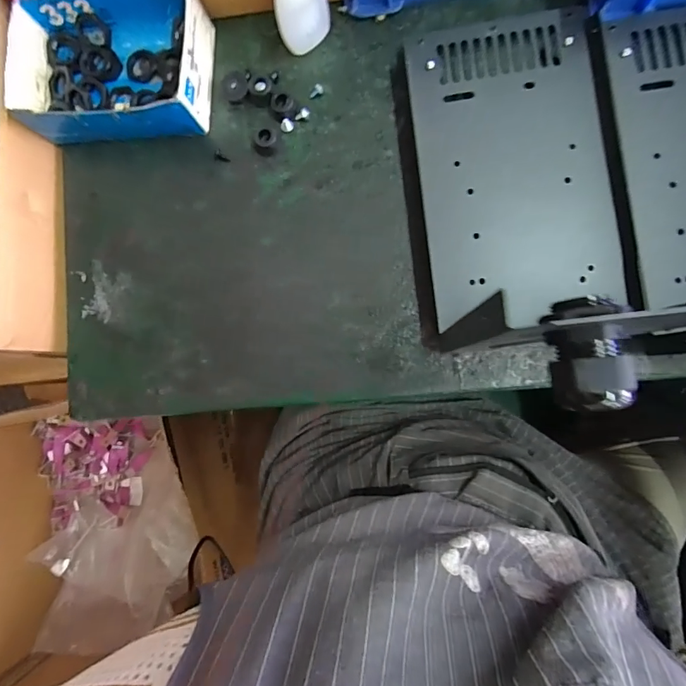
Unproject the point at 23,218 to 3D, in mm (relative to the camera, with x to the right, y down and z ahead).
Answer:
(-283, -111, 379)

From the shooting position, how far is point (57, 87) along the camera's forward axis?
397mm

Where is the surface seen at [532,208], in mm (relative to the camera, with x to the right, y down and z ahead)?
(151, -108, 339)

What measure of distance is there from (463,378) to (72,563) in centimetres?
78.7

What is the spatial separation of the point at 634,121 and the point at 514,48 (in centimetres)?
11.2

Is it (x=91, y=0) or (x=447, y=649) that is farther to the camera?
(x=91, y=0)

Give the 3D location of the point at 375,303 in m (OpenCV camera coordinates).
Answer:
(0.028, -0.034, 0.360)

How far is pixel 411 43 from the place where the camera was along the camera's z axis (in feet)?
1.148

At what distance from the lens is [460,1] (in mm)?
366

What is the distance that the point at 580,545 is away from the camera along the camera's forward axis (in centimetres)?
31.3

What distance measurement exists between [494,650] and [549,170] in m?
0.328

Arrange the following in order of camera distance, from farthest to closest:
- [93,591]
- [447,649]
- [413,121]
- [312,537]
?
[93,591] → [413,121] → [312,537] → [447,649]

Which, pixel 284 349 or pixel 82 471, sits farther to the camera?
pixel 82 471

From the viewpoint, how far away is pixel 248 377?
369 millimetres

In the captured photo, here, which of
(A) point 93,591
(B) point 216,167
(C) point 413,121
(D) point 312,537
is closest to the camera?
(D) point 312,537

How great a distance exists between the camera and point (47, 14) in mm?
379

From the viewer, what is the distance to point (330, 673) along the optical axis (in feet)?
0.583

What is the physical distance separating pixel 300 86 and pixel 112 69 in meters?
0.180

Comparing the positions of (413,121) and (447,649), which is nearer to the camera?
(447,649)

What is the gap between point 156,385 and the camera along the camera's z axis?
0.378m

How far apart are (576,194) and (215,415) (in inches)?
24.45

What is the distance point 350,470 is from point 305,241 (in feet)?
0.734

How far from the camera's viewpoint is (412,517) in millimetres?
310
